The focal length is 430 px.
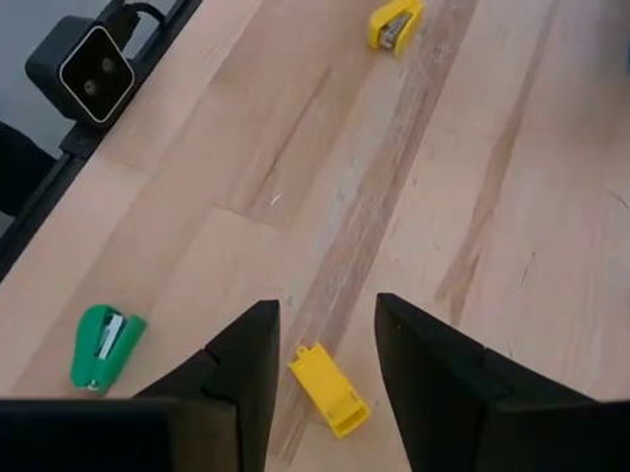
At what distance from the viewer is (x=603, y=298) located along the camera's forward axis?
0.205 m

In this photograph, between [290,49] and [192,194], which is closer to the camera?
[192,194]

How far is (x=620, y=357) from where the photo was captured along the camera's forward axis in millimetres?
194

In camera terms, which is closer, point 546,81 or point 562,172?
point 562,172

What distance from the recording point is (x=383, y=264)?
8.52 inches

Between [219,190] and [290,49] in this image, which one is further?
[290,49]

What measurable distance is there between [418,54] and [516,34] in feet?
0.206

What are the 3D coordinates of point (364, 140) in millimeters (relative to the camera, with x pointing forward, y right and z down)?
(248, 28, -55)

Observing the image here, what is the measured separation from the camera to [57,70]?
21.5 centimetres

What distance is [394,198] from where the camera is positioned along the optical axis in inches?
9.11

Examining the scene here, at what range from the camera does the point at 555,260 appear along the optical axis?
21.3 cm

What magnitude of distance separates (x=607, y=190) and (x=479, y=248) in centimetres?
7.5

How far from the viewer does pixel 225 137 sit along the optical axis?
0.835ft

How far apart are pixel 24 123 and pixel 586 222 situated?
1.626m

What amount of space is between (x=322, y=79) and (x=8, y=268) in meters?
0.217

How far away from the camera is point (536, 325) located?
201 millimetres

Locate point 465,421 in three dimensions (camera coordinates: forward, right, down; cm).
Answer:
(6.4, 2.2, 2.8)

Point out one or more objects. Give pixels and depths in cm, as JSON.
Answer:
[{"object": "green stapler", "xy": [106, 346], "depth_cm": 19.2}, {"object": "small yellow stapler", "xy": [395, 24], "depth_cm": 26.7}]
